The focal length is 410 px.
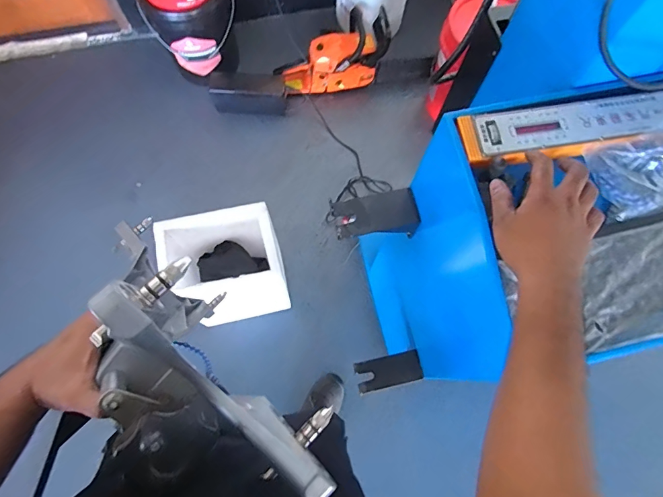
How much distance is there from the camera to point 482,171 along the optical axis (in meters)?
0.52

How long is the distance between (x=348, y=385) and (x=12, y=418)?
1.10 metres

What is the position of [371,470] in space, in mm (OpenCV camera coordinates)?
(115, 639, 1193)

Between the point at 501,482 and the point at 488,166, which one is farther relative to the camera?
the point at 488,166

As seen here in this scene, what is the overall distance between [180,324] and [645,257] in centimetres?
66.7

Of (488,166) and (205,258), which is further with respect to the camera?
(205,258)

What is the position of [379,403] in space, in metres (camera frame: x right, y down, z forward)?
(0.151, 0.489, 1.304)

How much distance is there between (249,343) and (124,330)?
1.22m

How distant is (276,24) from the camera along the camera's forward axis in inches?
72.44

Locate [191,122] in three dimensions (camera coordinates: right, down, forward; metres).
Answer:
(-0.555, -0.499, 1.642)

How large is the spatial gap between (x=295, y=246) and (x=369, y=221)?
2.851ft

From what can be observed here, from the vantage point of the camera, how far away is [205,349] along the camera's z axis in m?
1.39

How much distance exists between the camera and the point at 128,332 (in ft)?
0.83

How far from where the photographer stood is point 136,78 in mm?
1672

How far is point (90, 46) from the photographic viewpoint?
5.820ft

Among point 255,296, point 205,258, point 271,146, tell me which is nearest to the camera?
point 205,258

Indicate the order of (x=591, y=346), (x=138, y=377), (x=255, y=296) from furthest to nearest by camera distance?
(x=255, y=296), (x=591, y=346), (x=138, y=377)

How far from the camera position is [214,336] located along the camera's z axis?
139.5 centimetres

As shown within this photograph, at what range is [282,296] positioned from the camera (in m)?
1.41

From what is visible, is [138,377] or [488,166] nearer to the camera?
[138,377]

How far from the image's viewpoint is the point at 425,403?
124.4 centimetres

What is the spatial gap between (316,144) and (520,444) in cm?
141.7

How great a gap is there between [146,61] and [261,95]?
1.622 feet
